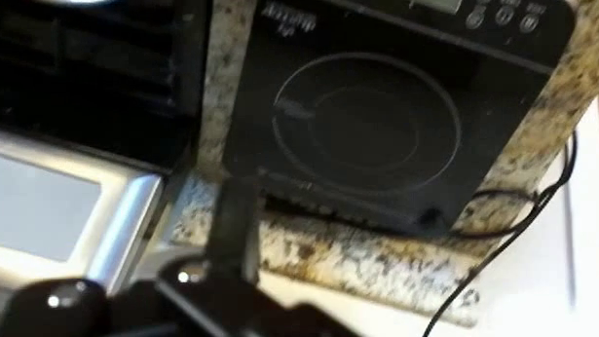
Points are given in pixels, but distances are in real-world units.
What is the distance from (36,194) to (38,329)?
2.353ft

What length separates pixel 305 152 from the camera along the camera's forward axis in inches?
32.03

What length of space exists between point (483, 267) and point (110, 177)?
50.0 centimetres

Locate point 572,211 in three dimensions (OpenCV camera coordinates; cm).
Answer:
(41.9, 6.6, 108.8)

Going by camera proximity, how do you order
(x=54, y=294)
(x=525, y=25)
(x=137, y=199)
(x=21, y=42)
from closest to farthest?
1. (x=54, y=294)
2. (x=525, y=25)
3. (x=137, y=199)
4. (x=21, y=42)

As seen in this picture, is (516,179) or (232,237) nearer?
(232,237)

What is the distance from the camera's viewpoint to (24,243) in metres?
0.74

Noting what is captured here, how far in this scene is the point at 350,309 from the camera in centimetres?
91.1

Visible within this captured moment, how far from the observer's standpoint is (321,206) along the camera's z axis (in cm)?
88.1

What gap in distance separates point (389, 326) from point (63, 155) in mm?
444

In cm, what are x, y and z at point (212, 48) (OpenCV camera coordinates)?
(-9.9, -13.8, 81.8)

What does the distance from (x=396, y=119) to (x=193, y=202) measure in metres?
0.34

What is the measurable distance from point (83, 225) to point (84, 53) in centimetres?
22.0

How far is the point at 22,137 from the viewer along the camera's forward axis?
0.81 m

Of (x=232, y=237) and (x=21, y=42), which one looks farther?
(x=21, y=42)

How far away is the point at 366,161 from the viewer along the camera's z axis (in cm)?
80.5

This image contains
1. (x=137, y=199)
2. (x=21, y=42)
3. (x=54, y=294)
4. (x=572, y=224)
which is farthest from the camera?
(x=572, y=224)

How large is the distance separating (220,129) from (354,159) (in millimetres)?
178

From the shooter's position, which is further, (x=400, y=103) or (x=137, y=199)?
(x=137, y=199)

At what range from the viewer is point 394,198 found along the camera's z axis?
2.766 ft

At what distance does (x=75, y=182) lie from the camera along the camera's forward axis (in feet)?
2.59

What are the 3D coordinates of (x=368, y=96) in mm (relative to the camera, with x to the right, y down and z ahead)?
(72, -74, 737)

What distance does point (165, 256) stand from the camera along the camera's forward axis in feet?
2.84
